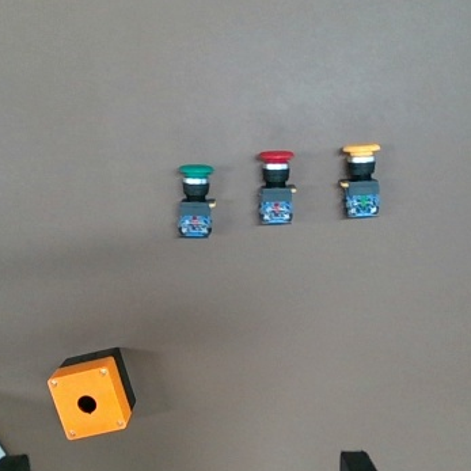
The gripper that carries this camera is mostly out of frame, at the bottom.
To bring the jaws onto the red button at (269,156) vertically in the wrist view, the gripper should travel 0.13 m up.
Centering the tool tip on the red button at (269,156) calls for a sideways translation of 0.07 m right.
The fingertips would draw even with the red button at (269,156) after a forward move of 0.41 m.
